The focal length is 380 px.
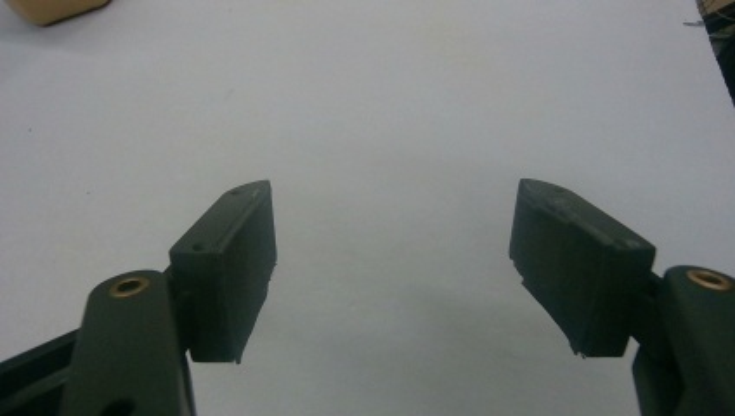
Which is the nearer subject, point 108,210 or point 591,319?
point 591,319

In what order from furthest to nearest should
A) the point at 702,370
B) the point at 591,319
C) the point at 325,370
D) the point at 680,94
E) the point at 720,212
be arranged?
the point at 680,94
the point at 720,212
the point at 325,370
the point at 591,319
the point at 702,370

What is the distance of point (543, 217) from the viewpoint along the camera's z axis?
87mm

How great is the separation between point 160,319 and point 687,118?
0.217 m

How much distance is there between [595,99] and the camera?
0.590ft

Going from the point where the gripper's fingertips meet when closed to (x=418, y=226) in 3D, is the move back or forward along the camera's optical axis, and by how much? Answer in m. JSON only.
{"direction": "forward", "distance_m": 0.035}

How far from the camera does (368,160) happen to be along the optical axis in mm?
167

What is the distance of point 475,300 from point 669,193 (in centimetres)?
9.4

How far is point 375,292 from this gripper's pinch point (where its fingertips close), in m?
0.030

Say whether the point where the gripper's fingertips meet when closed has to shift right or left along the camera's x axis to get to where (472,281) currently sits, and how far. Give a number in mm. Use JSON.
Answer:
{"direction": "right", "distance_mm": 29}

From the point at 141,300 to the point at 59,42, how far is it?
0.846 ft

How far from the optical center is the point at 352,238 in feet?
0.478

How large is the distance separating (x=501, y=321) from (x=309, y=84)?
14.7 centimetres

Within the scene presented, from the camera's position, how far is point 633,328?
7.2 cm

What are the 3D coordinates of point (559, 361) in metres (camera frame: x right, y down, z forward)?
(0.061, 0.048, 0.118)

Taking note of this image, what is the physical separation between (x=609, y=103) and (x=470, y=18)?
0.094 meters

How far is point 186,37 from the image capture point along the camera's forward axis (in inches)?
9.00

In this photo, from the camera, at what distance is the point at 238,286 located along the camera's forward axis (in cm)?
7.7

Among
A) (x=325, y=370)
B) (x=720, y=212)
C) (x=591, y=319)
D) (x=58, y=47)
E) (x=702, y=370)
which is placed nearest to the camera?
(x=702, y=370)

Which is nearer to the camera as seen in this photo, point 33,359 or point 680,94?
point 33,359

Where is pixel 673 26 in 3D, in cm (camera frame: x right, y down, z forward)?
(16.9, -10.0, 20.6)

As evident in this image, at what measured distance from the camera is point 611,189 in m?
0.152

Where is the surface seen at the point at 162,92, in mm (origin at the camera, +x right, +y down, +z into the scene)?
(-109, -63, 201)

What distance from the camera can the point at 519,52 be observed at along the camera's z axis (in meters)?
0.202

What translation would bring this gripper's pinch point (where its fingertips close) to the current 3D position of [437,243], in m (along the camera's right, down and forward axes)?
(0.018, 0.005, 0.031)

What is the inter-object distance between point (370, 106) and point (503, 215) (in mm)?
84

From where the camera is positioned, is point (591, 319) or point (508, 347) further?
point (508, 347)
